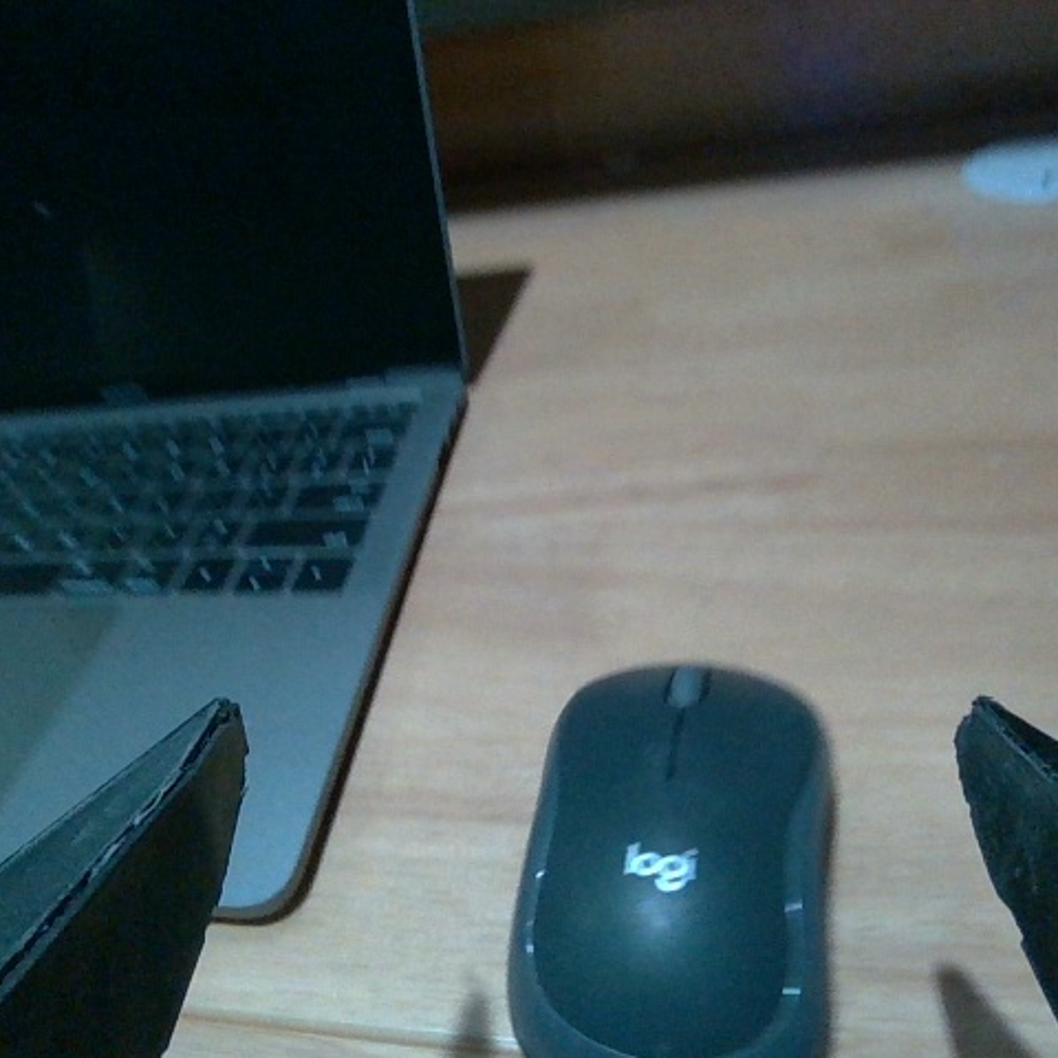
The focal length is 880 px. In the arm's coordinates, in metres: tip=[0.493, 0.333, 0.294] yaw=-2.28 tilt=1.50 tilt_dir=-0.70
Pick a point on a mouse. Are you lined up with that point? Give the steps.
Mouse: pixel (671, 865)
Going straight down, the gripper lands at: (655, 1022)
Offset right in the picture ≈ 0.007 m
Offset up in the picture ≈ 0.023 m
Picture right, in the arm's axes = (cos(yaw), sin(yaw)) = (cos(-2.28), sin(-2.28)) = (-0.651, -0.759)
Picture up, in the arm's axes = (-sin(yaw), cos(yaw)) = (0.759, -0.651)
Move = offset right × picture right + offset up × picture up = 0.007 × (-0.651, -0.759) + 0.023 × (0.759, -0.651) = (0.013, -0.020) m
Goal = tip + move = (0.493, 0.333) + (0.013, -0.020) = (0.506, 0.313) m
Distance to move = √(0.013² + (-0.020)²) = 0.024 m
Lined up (within 0.02 m)? 0.024 ≥ 0.02, so no
